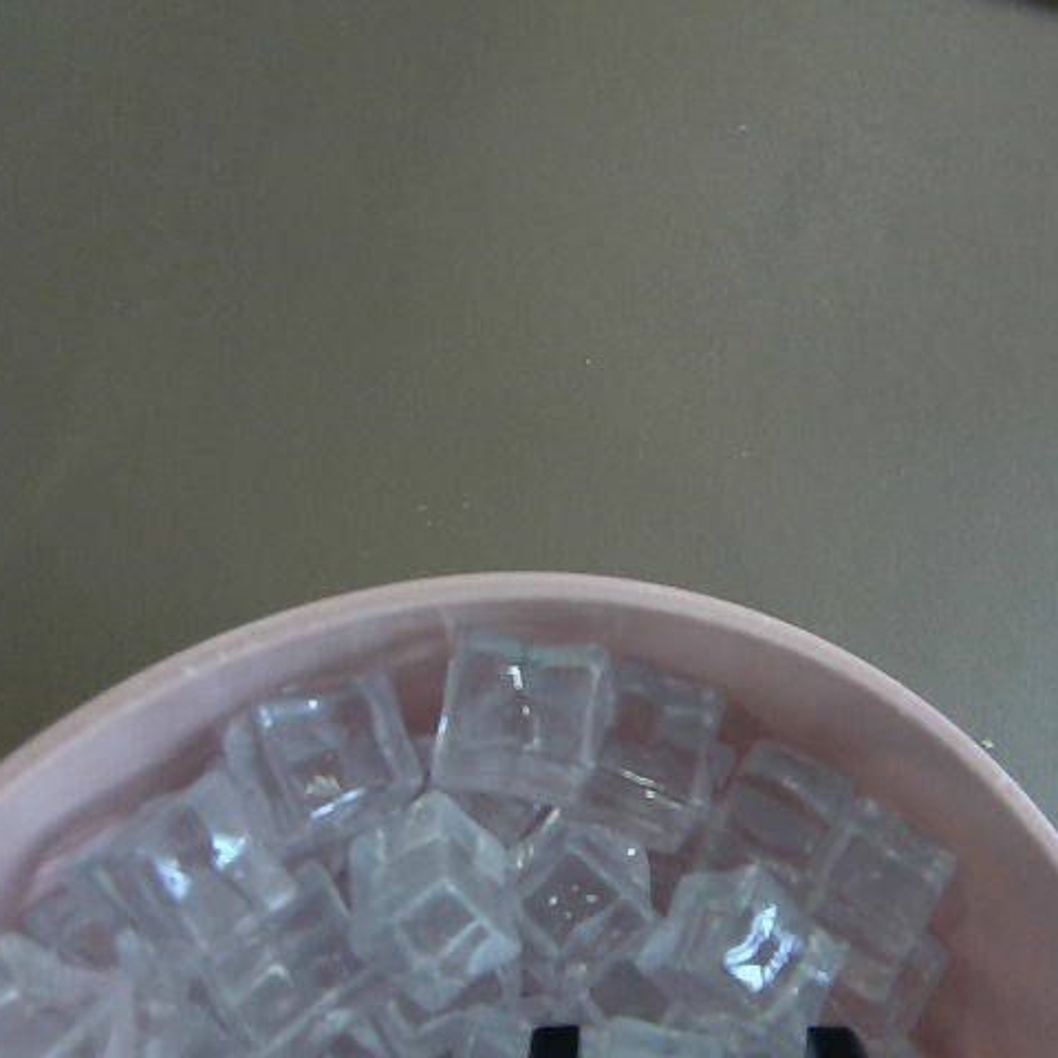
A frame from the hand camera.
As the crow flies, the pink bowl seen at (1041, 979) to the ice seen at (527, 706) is 3.8 inches.
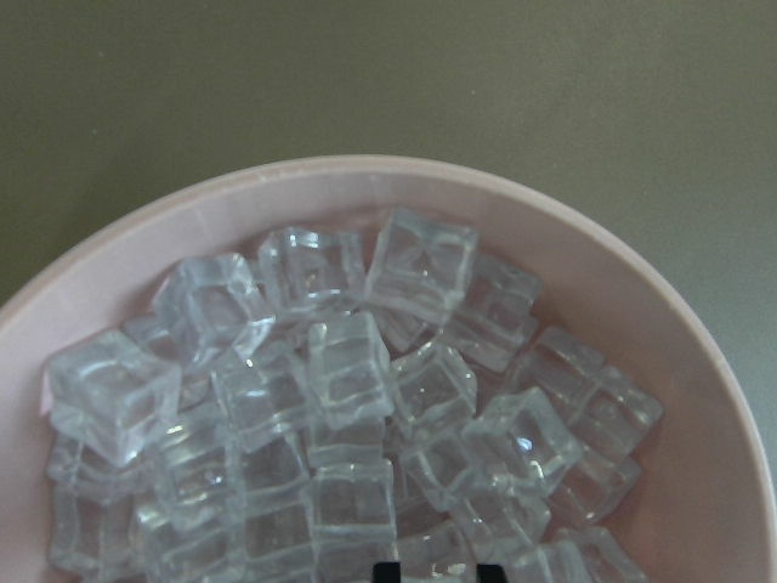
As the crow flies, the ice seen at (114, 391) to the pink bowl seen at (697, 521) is 6.3 inches.
